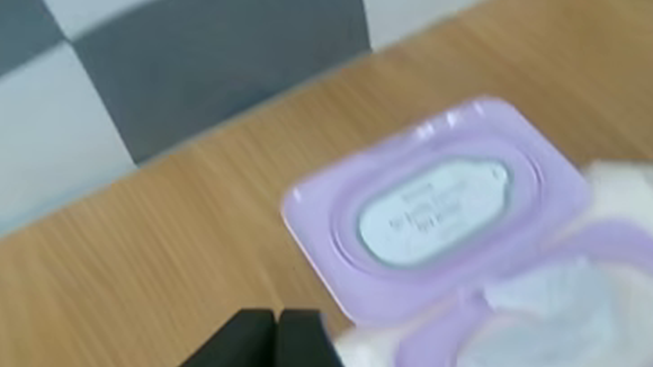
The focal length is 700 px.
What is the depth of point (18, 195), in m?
0.363
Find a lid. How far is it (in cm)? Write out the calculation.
Pixel: (403, 222)
Endpoints: (318, 273), (542, 139)
Span in pixels = sqrt((542 - 318)^2 + (273 - 139)^2) = 261 px
Real span: about 10.4 cm
Depth = focal length * real span / span in pixels = 700 * 10.4 / 261 = 27.9 cm
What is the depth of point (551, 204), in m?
0.265
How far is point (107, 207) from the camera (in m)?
0.379
